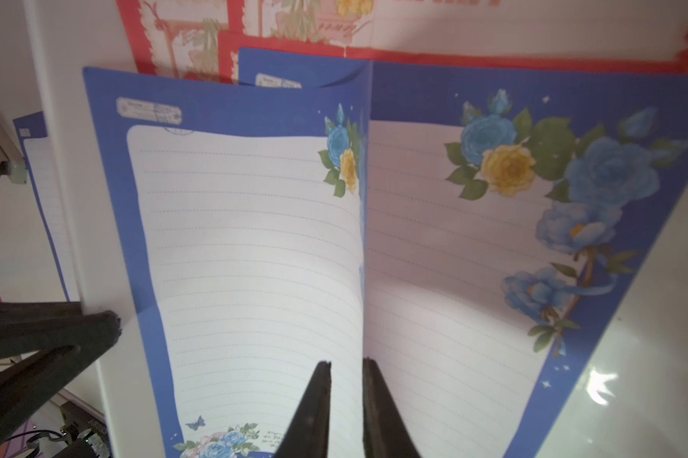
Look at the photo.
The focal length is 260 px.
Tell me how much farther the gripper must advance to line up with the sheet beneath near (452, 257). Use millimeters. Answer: Approximately 36 mm.
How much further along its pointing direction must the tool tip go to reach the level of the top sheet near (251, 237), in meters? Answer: Roughly 0.063 m ahead of the tips.
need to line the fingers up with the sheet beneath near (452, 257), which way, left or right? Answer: Right!
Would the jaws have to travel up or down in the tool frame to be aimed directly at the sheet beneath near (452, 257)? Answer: It's up in the gripper's frame.
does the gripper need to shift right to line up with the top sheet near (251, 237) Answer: no
